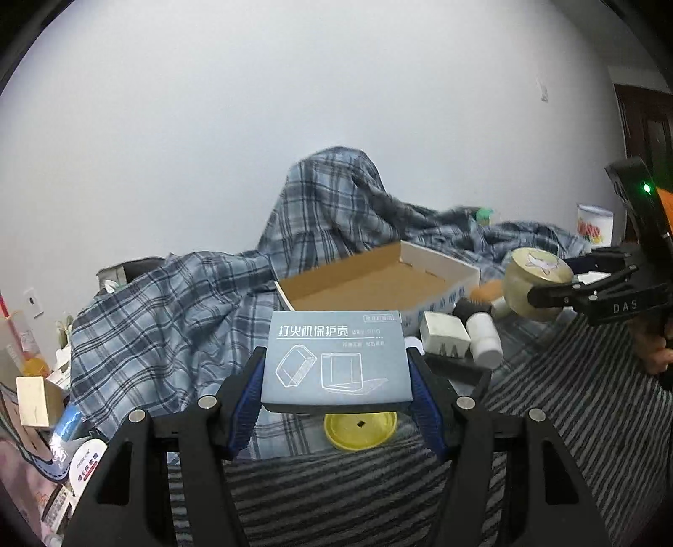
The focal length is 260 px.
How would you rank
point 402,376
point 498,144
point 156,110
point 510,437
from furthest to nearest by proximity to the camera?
point 498,144
point 156,110
point 402,376
point 510,437

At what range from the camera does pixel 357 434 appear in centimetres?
17.4

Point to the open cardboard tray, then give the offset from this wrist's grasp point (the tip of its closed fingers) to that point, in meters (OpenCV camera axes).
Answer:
(437, 269), offset (0.161, -0.058, 0.260)

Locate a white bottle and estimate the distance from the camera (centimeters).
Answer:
(483, 341), 20.6 centimeters

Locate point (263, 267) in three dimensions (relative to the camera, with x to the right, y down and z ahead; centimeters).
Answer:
(-12.7, -2.8, 43.9)

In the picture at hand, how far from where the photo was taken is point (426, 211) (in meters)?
0.491

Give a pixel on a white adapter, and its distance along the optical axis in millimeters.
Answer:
[445,336], 224 millimeters

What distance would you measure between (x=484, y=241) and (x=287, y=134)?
46.9cm

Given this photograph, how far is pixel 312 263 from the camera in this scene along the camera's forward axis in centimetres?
44.9

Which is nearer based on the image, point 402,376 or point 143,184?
point 402,376

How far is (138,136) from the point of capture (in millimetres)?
376

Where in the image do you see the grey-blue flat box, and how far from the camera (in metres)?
(336, 358), 0.103 metres

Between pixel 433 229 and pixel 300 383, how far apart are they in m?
0.465

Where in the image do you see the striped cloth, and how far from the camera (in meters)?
[378,496], 0.101 meters

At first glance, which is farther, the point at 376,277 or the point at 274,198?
the point at 274,198

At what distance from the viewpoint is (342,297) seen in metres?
0.388

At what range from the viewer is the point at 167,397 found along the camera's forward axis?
0.230m

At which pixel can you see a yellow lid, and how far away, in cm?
(360, 428), 17.9 cm

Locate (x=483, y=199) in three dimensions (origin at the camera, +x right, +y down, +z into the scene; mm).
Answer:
(481, -278, 720)

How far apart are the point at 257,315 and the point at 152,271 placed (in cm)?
21.2

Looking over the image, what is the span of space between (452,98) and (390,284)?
2.085ft

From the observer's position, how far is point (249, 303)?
0.372m

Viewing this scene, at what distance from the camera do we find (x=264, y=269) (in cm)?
43.8
